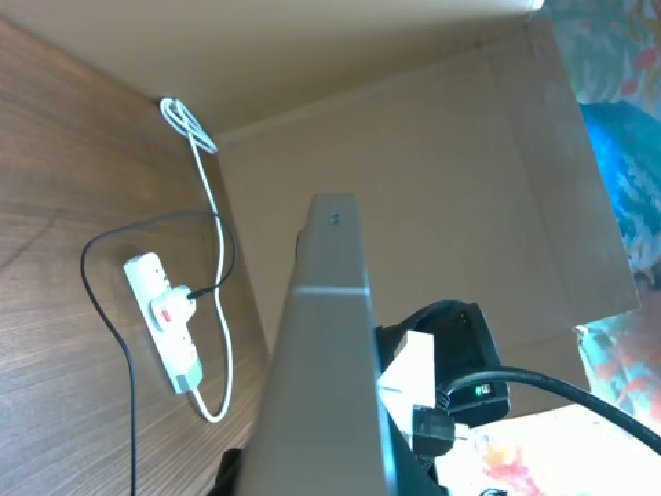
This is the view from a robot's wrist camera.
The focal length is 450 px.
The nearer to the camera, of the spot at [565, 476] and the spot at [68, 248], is the spot at [68, 248].
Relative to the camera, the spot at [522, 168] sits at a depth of ninety-three centimetres.
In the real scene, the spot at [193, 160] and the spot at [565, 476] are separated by two hundred forty-seven centimetres, point to point.
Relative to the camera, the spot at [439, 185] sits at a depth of ninety-five centimetres.
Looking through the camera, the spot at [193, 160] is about ninety-one centimetres away.
